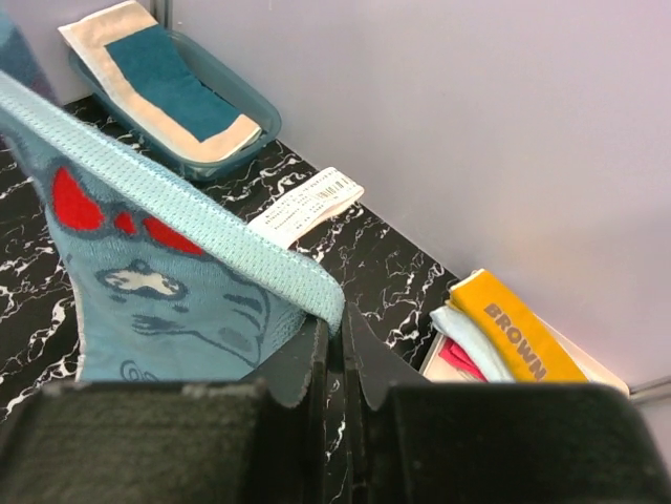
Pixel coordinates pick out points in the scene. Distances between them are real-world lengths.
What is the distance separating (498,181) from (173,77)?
650 mm

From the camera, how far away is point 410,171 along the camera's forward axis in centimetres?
75.2

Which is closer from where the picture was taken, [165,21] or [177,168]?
[177,168]

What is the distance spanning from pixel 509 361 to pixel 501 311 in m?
0.08

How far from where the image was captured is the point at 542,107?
0.57 metres

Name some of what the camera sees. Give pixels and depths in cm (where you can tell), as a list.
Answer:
- red towel (457, 358): 67.2 cm
- white label strip (306, 200)

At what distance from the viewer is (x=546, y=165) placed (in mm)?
616

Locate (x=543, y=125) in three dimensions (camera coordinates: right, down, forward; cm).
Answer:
(29.3, -18.8, 58.5)

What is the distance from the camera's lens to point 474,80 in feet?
1.96

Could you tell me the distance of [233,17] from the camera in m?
0.75

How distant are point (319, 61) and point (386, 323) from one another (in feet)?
1.55

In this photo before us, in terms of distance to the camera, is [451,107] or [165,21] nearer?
[451,107]

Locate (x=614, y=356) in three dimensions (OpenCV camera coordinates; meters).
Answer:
(0.515, 0.187, 0.760)

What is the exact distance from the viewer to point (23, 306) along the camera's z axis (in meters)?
0.54

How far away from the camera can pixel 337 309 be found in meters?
0.13

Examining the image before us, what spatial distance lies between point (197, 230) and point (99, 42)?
786mm

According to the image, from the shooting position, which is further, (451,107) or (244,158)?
(244,158)

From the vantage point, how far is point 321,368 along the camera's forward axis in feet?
0.29
